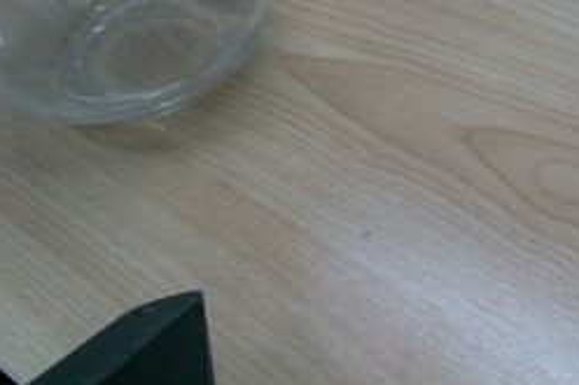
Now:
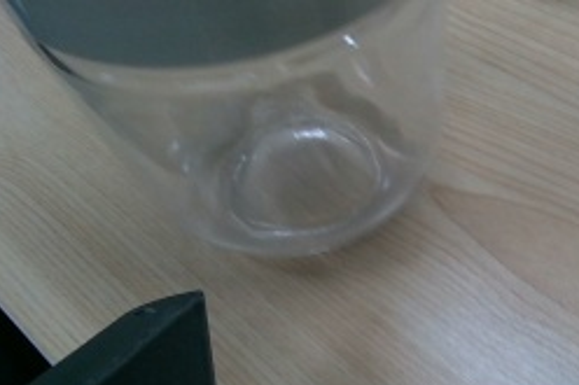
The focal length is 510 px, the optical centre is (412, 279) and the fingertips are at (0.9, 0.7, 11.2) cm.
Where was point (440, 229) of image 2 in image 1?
[290, 95]
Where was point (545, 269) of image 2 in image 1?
[396, 122]
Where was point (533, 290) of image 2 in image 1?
[383, 142]
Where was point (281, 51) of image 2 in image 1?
out of view
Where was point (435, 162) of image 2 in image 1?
[286, 31]
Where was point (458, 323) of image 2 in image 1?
[307, 179]
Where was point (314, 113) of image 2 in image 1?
out of view
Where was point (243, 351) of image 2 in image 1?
[83, 227]
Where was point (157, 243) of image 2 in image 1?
out of view
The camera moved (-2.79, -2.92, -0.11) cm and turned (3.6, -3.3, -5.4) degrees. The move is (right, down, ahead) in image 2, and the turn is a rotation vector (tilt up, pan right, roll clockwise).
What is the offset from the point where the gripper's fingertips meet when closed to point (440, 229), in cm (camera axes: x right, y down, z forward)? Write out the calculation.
Same point in image 1: (290, 95)
Lens distortion: small
With the camera's turn undone = (290, 95) rotated by (-3.6, 3.3, 5.4) degrees = (339, 123)
Disparity in y = 123 − 229 = -106 px
Pixels from centre = 123 − 279 = -156 px
Depth = (focal length × move down − pixels from centre × move ahead) ÷ disparity = (510 × (-2.92) − (-156) × (-0.11)) ÷ (-106) = (-1489.2 − 17.16) ÷ (-106) = -1506.36 ÷ (-106) = 14.2 cm
Right of the camera = (x − centre x) × depth ÷ focal length = (440 − 412) × 14.2 ÷ 510 = 0.8 cm
Down from the camera = (y − centre y) × depth ÷ focal length = (229 − 279) × 14.2 ÷ 510 = -1.4 cm
Offset = (right, down, depth) − fingertips = (0.8, -1.4, 14.2) − (0.9, 0.7, 11.2) = (-0.1, -2.1, 3.0) cm
Between the fingers? no
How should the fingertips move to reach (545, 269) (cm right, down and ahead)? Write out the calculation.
Same point in image 1: (396, 122)
Lens distortion: small
With the camera's turn undone = (396, 122) rotated by (-3.6, 3.3, 5.4) degrees = (438, 157)
Disparity in y = 157 − 269 = -112 px
Pixels from centre = 157 − 279 = -122 px
Depth = (focal length × move down − pixels from centre × move ahead) ÷ disparity = (510 × (-2.92) − (-122) × (-0.11)) ÷ (-112) = (-1489.2 − 13.42) ÷ (-112) = -1502.62 ÷ (-112) = 13.4 cm
Right of the camera = (x − centre x) × depth ÷ focal length = (545 − 412) × 13.4 ÷ 510 = 3.5 cm
Down from the camera = (y − centre y) × depth ÷ focal length = (269 − 279) × 13.4 ÷ 510 = -0.3 cm
Offset = (right, down, depth) − fingertips = (3.5, -0.3, 13.4) − (0.9, 0.7, 11.2) = (2.6, -1.0, 2.2) cm
Between the fingers? no
